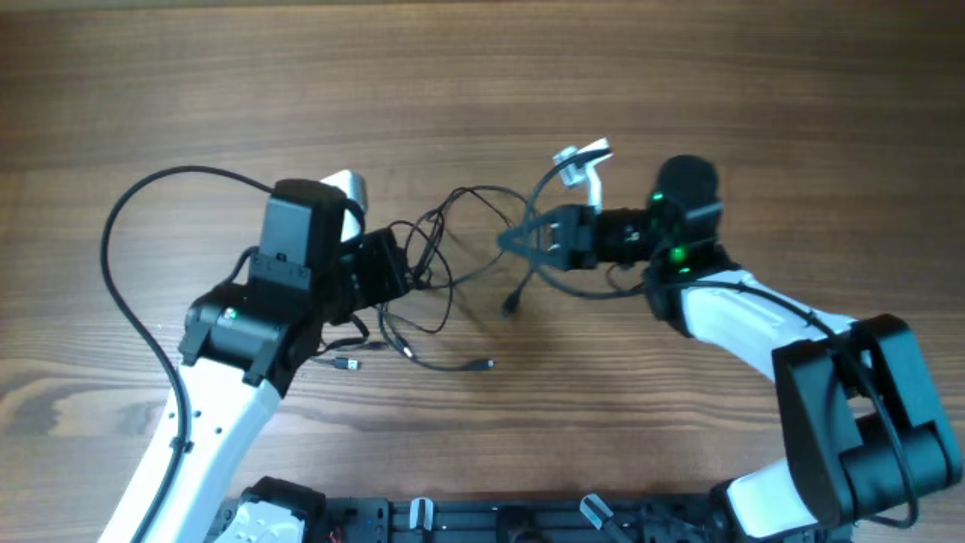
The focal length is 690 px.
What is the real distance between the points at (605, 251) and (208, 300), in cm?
39.3
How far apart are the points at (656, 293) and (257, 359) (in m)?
0.391
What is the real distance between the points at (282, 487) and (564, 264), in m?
0.367
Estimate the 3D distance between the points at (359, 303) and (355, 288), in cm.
2.6
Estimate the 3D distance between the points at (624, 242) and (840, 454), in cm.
31.1
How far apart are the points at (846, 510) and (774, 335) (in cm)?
12.9
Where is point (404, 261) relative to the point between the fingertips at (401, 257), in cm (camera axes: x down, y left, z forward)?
0.5, -0.4, -0.9
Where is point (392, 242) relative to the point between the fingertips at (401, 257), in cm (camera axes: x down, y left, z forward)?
-1.2, -0.4, -10.2
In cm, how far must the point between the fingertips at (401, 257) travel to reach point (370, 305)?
10.3
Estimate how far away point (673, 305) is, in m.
0.689
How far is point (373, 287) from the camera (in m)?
0.643
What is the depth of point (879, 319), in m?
0.481
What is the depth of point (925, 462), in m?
0.446
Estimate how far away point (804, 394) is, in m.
0.453
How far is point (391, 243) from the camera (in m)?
0.639
